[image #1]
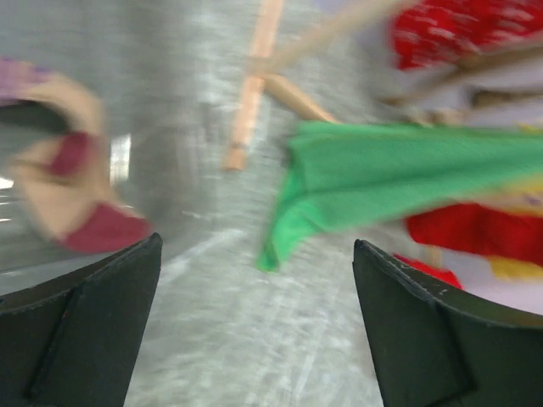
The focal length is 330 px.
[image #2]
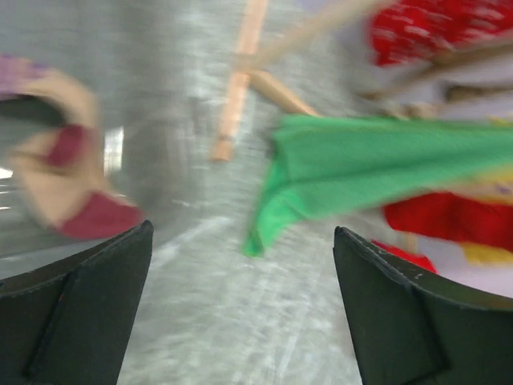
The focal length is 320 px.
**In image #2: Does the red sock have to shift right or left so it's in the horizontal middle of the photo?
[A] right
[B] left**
B

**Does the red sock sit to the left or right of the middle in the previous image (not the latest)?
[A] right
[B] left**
A

